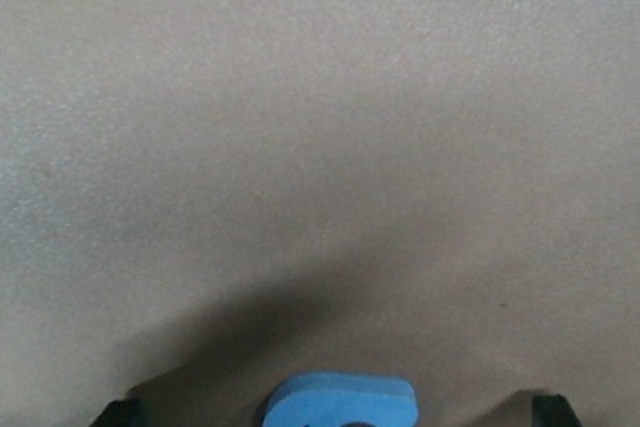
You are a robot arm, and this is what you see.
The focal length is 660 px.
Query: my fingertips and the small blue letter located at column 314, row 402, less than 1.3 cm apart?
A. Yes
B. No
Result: B
